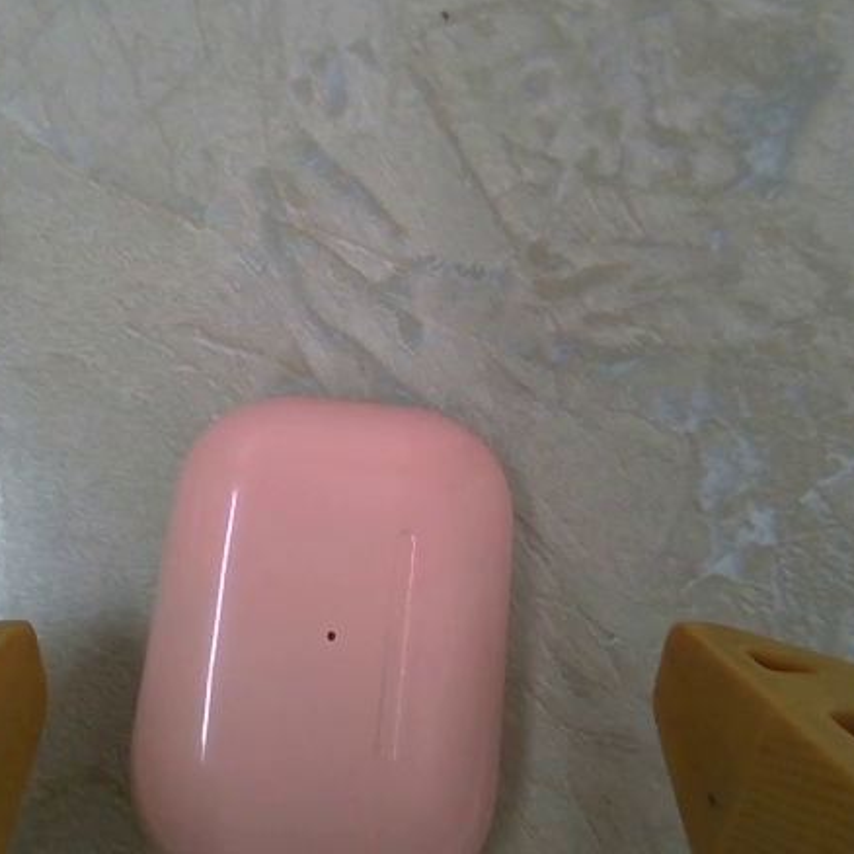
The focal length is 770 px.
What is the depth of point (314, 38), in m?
0.14
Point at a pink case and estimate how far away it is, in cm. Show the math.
Pixel: (324, 677)
Edges: (152, 621), (506, 642)
Span in pixels = √((506 - 152)² + (642 - 621)²) = 355 px
Physical span ≈ 4.5 cm
Distance from the camera = focal length · physical span / span in pixels = 770 · 4.5 / 355 = 9.8 cm
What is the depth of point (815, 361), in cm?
12.4
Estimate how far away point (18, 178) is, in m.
0.13
